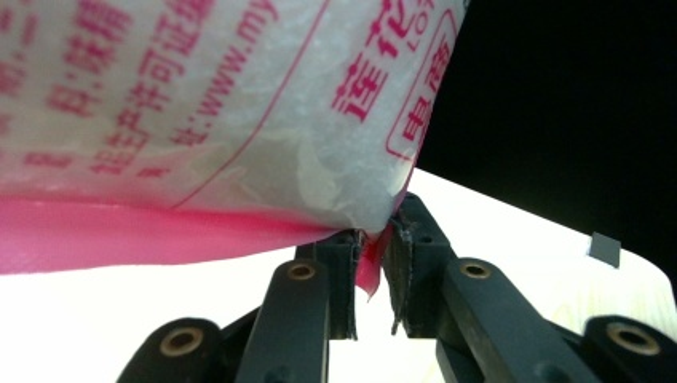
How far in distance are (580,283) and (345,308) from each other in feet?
0.770

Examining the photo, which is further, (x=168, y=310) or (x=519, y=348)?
(x=168, y=310)

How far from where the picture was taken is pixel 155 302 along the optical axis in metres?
0.180

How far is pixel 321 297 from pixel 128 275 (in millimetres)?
174

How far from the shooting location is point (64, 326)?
0.162m

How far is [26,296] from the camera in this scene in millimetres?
173

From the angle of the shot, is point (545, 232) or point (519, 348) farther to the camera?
point (545, 232)

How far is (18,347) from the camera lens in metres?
0.151

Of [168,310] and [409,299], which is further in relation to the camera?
[168,310]

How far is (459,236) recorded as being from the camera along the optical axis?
269 millimetres

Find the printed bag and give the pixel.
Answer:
(224, 112)

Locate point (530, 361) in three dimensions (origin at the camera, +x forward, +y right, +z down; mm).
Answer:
(49, 27, 24)

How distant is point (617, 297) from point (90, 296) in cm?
32.3

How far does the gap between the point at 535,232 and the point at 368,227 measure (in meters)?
0.261

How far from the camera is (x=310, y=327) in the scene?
0.057 m

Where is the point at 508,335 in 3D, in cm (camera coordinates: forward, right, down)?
(5.4, 2.7, 2.3)

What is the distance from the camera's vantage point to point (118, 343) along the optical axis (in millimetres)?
158

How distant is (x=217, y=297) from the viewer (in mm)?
188
